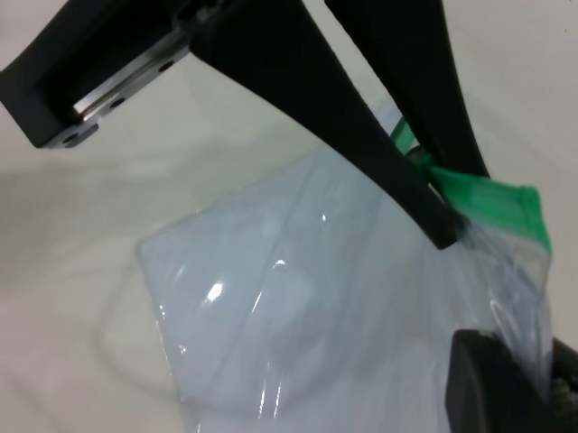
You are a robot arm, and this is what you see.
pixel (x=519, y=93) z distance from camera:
34 cm
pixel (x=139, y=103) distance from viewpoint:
44 cm
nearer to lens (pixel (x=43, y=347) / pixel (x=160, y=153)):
pixel (x=43, y=347)
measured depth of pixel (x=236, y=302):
32 cm
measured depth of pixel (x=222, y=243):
35 cm
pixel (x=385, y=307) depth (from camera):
29 cm
